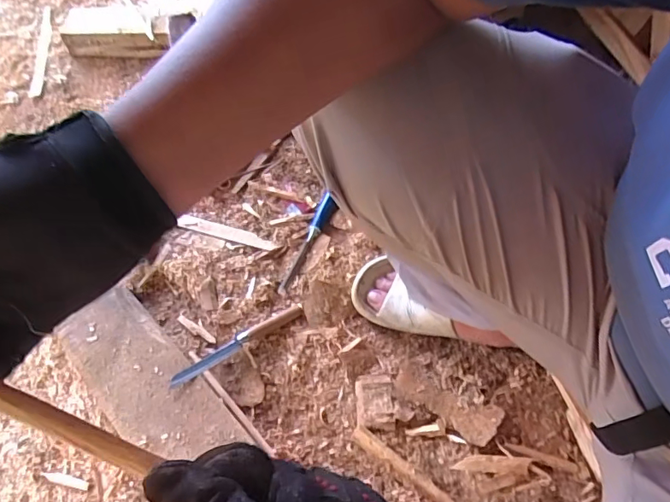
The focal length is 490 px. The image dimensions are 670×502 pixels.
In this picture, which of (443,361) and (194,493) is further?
(443,361)

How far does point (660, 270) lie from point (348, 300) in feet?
1.740

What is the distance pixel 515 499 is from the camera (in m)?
0.625

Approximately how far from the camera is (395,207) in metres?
0.386

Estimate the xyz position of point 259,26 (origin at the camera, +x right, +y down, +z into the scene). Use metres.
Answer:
(-0.044, -0.130, 0.284)

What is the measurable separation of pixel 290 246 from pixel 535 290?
0.462 m

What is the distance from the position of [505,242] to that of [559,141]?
0.282 ft

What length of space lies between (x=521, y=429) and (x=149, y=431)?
19.18 inches

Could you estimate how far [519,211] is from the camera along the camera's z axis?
0.384m

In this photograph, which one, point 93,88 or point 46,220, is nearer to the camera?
point 46,220

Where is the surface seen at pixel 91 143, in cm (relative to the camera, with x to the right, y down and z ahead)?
(-11.9, -5.3, 23.8)

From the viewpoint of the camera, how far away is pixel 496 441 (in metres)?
0.647

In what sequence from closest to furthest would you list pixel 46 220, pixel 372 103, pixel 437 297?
pixel 46 220
pixel 372 103
pixel 437 297

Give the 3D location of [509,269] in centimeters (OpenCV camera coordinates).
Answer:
(14.1, 1.5, 40.1)

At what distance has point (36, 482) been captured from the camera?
2.214 feet

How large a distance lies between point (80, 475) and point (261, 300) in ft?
1.124

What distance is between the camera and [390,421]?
0.653 meters

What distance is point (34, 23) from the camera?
1176mm

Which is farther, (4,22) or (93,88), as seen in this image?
(4,22)

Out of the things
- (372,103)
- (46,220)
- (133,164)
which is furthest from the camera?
(372,103)

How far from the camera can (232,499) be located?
20.2 centimetres

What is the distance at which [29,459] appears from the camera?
0.687m

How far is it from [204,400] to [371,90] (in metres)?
0.479
